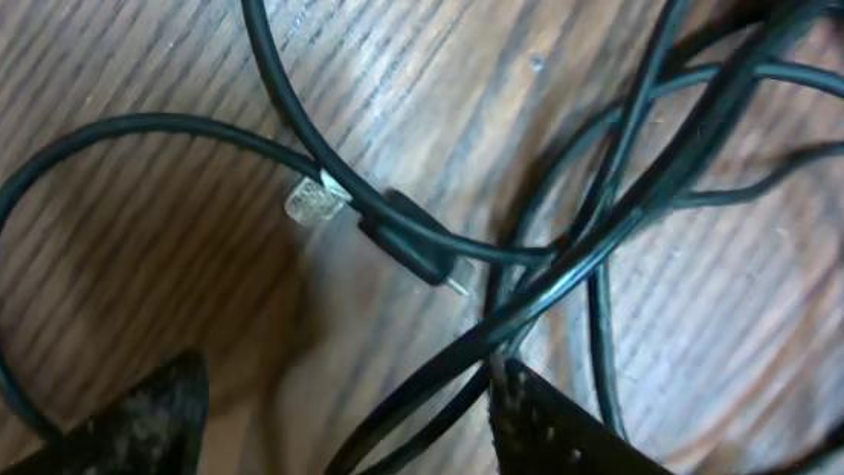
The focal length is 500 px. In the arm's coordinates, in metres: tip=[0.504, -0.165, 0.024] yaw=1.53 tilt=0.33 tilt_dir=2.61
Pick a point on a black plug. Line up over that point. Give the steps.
Black plug: at (411, 239)
Going straight down, the gripper lands at: (336, 324)
Gap right in the picture ≈ 0.016 m
Gap up in the picture ≈ 0.022 m
Picture right, in the arm's axes = (cos(yaw), sin(yaw)) = (cos(1.53), sin(1.53)) = (0.041, 0.999)
Picture up, in the arm's axes = (-sin(yaw), cos(yaw)) = (-0.999, 0.041)
Move = gap right · picture right + gap up · picture up = 0.016 · (0.041, 0.999) + 0.022 · (-0.999, 0.041) = (-0.021, 0.017) m
New position = tip + move = (0.504, -0.165) + (-0.021, 0.017) = (0.483, -0.148) m
Distance to move = √((-0.021)² + 0.017²) = 0.027 m
Lined up before the move (within 0.02 m)? 0.027 ≥ 0.02, so no
